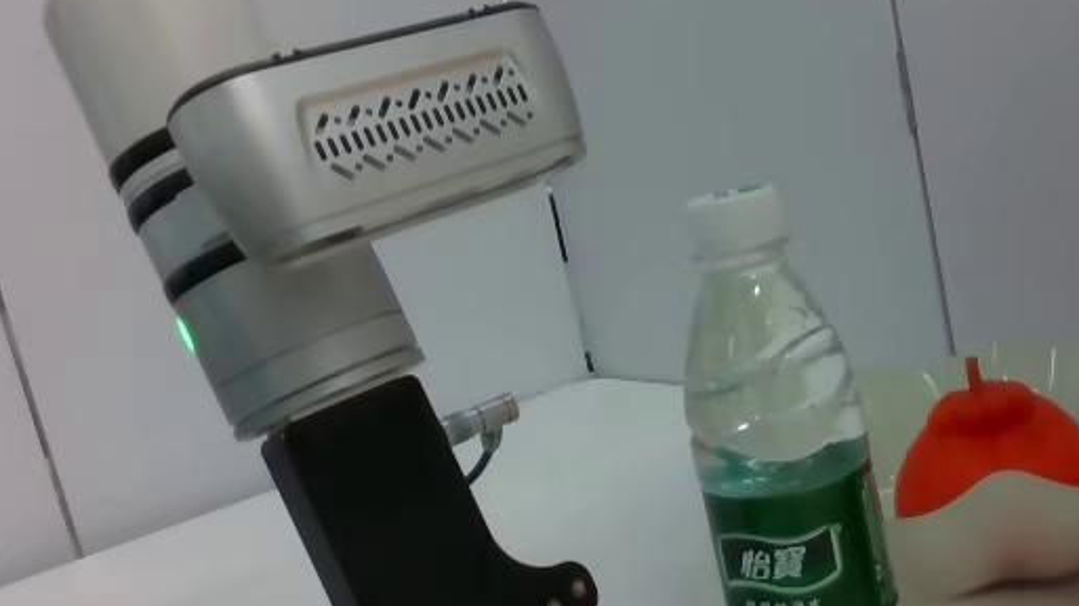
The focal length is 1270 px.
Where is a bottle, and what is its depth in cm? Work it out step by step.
Pixel: (770, 396)
Edge pixels: (698, 468), (867, 437)
Apparent size = √((867 - 698)² + (468 - 437)²) = 172 px
Physical size ≈ 5.7 cm
Distance from the camera = focal length × physical size / apparent size = 1270 × 5.7 / 172 = 42.1 cm
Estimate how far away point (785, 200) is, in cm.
80.9
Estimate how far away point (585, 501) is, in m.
0.724
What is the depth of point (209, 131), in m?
0.280
